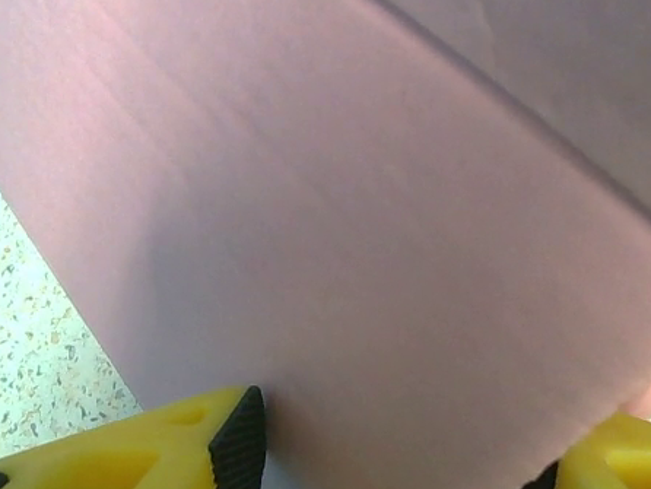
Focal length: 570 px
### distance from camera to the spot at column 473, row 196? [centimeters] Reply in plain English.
From the viewpoint of this photo, the spot at column 473, row 196 is 6.5 centimetres away.

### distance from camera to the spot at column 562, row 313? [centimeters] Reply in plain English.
From the viewpoint of this photo, the spot at column 562, row 313 is 6.1 centimetres away.

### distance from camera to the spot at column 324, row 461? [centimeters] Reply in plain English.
From the viewpoint of this photo, the spot at column 324, row 461 is 8.9 centimetres away.

